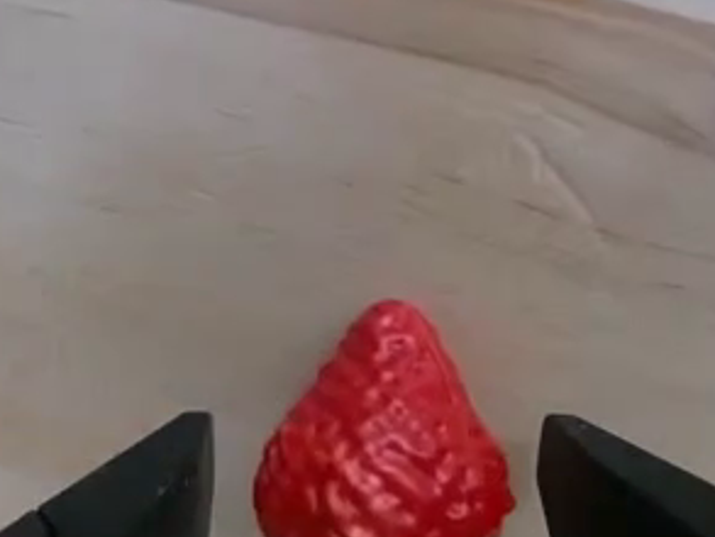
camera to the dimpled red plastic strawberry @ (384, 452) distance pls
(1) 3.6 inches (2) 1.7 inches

1

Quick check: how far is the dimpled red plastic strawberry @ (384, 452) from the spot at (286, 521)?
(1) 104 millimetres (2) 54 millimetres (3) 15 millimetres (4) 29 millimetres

3

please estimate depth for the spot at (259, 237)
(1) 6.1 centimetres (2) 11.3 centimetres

2

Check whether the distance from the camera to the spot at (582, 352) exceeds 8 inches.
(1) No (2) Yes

1

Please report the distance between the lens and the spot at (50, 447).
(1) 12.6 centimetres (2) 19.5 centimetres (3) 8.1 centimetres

1

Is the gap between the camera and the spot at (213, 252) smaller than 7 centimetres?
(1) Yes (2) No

2

